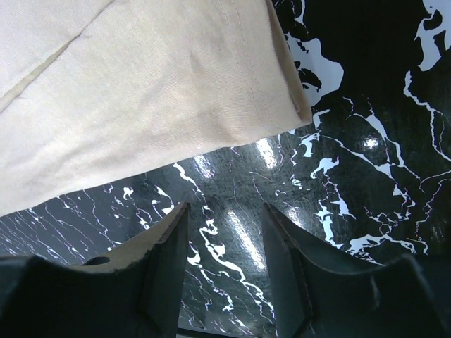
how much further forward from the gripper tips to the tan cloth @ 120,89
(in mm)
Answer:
about 86 millimetres
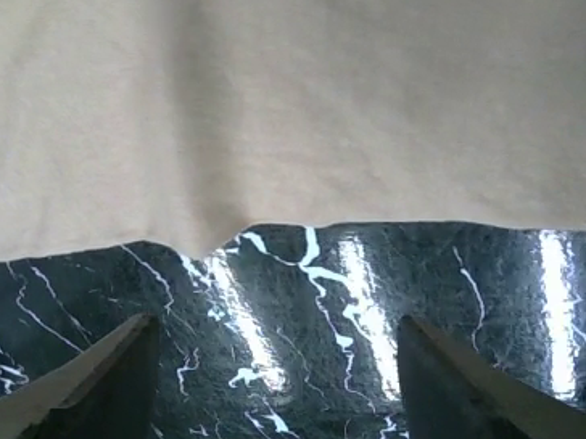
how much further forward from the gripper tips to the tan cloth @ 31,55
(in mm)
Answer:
about 88 millimetres
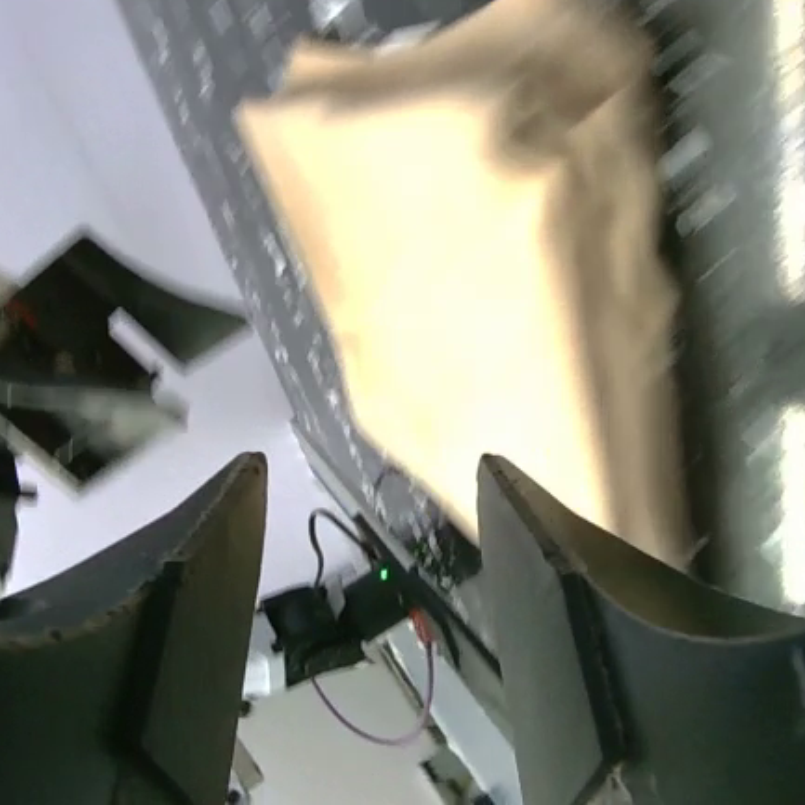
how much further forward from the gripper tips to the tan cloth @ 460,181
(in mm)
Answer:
about 77 millimetres
